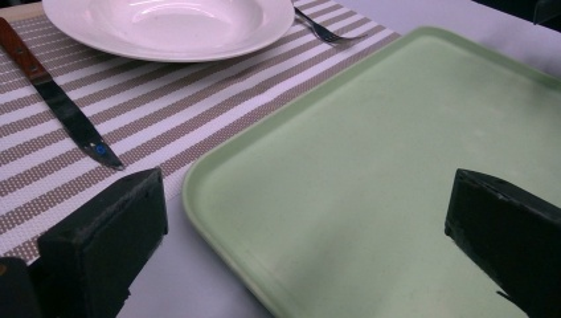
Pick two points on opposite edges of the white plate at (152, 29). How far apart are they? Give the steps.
True span ≈ 16.7 cm
Edges: (61, 31), (286, 31)
Span in pixels = 286 - 61 = 225 px
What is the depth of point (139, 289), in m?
0.136
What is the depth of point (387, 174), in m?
0.202
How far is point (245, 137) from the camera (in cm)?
19.4
